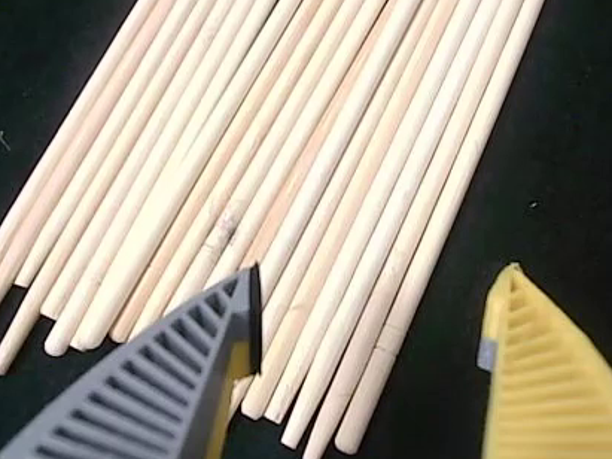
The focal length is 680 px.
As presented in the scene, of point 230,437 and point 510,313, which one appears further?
point 230,437

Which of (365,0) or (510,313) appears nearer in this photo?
(510,313)

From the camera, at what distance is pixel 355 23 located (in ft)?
0.614

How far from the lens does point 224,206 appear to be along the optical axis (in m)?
0.173

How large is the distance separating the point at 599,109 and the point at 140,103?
0.123 metres

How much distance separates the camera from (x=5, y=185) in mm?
182

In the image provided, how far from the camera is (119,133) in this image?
18.2 cm

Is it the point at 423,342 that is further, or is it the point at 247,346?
the point at 423,342

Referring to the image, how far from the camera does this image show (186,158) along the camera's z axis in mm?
178

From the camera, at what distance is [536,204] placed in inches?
6.72

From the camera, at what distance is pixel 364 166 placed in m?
0.174

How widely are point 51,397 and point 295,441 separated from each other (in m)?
0.060

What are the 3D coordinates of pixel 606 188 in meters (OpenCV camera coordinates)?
(0.075, -0.010, 0.171)

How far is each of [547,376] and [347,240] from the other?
0.075 meters

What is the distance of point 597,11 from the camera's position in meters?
0.186

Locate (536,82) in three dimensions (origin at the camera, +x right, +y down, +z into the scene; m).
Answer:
(0.062, -0.039, 0.181)

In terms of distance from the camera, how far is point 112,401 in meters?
0.096

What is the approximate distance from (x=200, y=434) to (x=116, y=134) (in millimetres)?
107

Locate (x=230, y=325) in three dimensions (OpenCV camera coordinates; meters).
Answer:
(-0.013, 0.016, 0.114)
